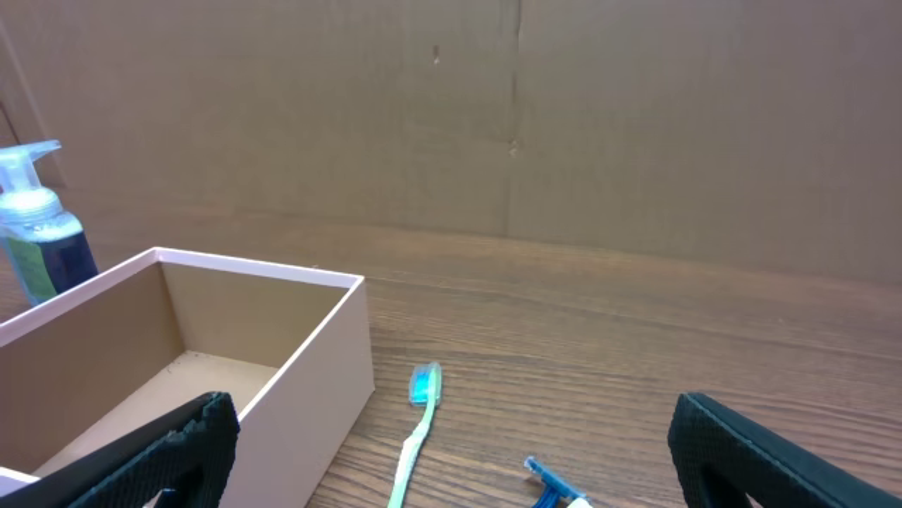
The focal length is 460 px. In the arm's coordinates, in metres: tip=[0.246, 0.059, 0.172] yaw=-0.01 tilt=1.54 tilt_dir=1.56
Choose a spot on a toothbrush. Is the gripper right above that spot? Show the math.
Toothbrush: at (427, 373)
Spot straight below the gripper: below the picture
Error right in the picture ≈ -0.015 m
Error up in the picture ≈ 0.229 m
Picture right, in the arm's axes = (cos(yaw), sin(yaw)) = (cos(-0.01), sin(-0.01)) = (1.000, -0.010)
Picture up, in the arm's axes = (-sin(yaw), cos(yaw)) = (0.010, 1.000)
Move = error right · picture right + error up · picture up = -0.015 · (1.000, -0.010) + 0.229 · (0.010, 1.000) = (-0.013, 0.229) m
New position = tip + move = (0.246, 0.059) + (-0.013, 0.229) = (0.233, 0.288) m
Length of the move = √((-0.013)² + 0.229²) = 0.229 m
Lined up (within 0.02 m)? 0.229 ≥ 0.02, so no
